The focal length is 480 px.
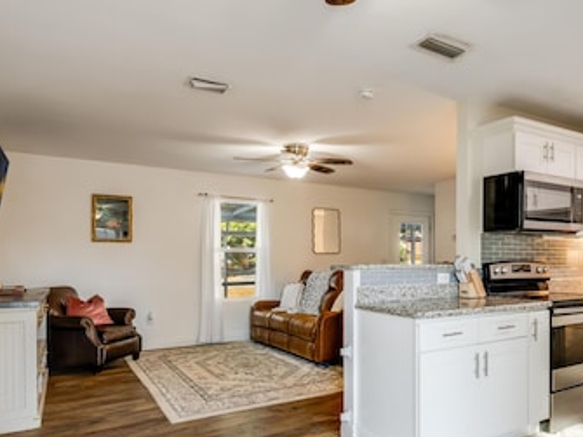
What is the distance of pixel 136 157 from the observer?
6.17m

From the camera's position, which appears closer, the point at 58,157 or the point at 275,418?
the point at 275,418

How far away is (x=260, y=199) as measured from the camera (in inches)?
284

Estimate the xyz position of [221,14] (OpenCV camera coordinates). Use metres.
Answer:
(-0.31, -1.01, 2.62)

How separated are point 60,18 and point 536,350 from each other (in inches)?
128

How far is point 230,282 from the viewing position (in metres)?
7.00

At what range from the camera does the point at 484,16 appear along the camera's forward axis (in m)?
2.35

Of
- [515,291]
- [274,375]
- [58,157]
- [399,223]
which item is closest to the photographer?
[515,291]

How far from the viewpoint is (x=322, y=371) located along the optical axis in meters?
4.75

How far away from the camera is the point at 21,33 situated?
3.03 meters

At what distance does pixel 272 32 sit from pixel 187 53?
0.63 metres

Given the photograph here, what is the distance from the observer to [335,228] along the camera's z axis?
778cm

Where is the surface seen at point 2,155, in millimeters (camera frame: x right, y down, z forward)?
(-2224, -467, 4437)

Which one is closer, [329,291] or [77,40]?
[77,40]

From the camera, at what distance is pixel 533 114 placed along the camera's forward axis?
377 cm

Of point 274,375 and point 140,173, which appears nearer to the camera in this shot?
point 274,375

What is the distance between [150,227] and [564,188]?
505 centimetres

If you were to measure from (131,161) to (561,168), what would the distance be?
493 cm

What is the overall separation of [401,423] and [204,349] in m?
4.18

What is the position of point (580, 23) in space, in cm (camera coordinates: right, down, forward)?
(149, -101, 231)

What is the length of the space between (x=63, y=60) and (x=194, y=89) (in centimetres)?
79

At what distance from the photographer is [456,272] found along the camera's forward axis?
3.27 meters

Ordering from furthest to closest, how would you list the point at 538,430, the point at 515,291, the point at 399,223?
the point at 399,223
the point at 515,291
the point at 538,430
